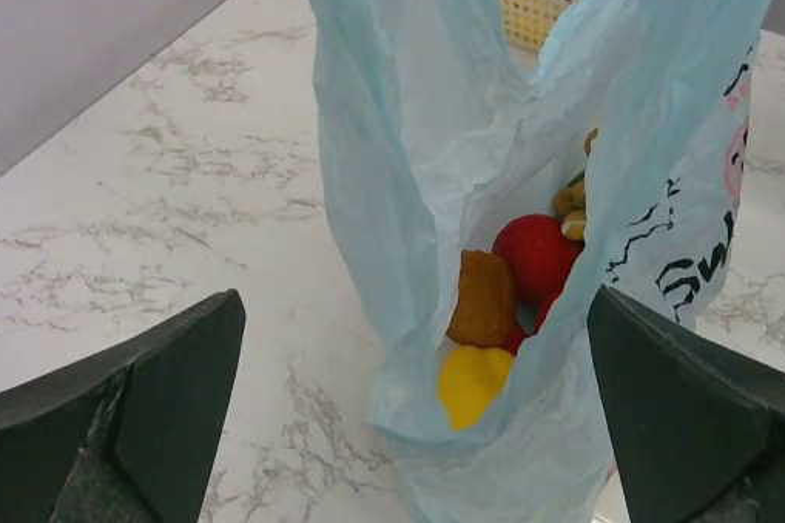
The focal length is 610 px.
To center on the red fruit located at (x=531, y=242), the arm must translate right.
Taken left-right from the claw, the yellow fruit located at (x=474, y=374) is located 1.5 inches right.
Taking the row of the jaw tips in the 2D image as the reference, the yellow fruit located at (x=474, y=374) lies below it.
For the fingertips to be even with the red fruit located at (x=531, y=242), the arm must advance 7.0 inches.
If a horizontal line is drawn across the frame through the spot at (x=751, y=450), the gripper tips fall above it.
